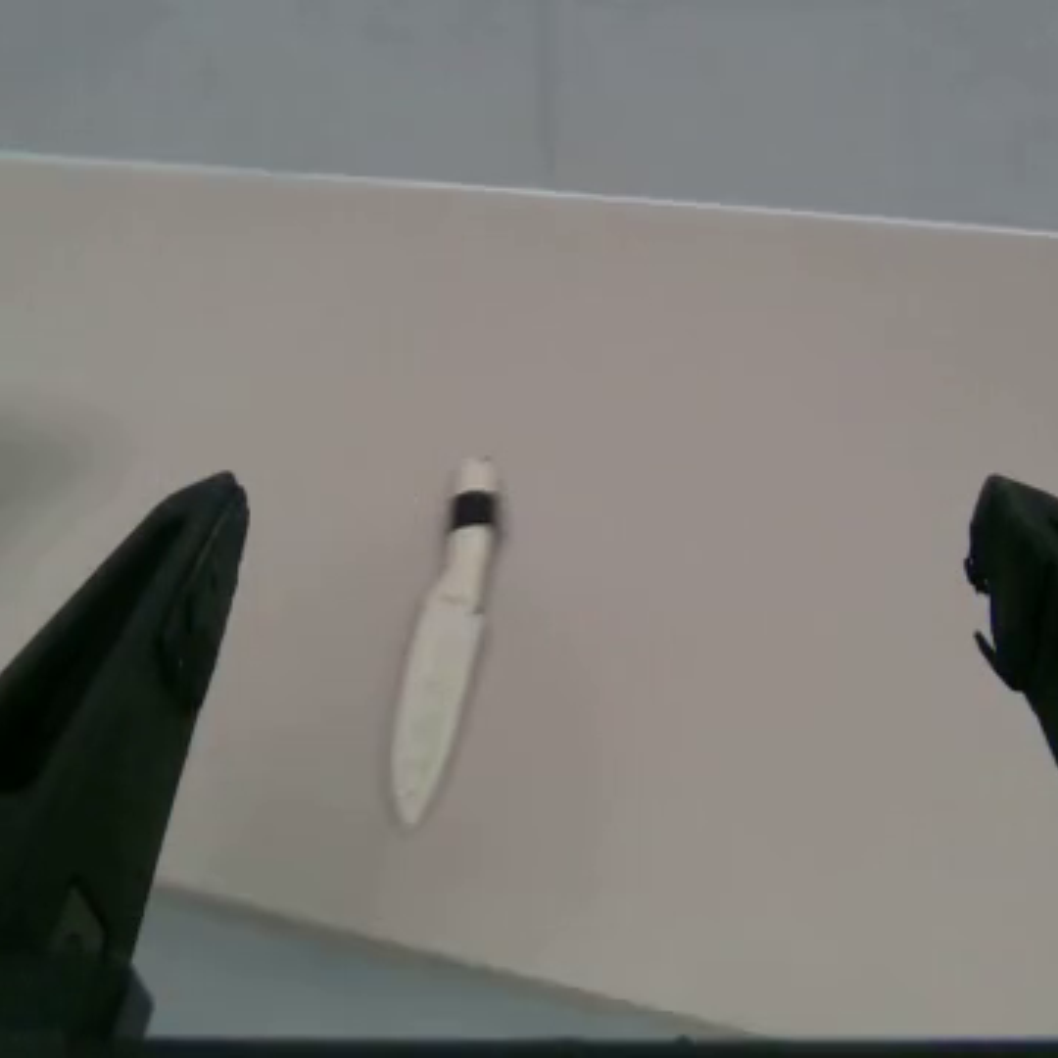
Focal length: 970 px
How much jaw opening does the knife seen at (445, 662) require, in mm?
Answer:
31 mm.
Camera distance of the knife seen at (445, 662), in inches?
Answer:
16.0 in.
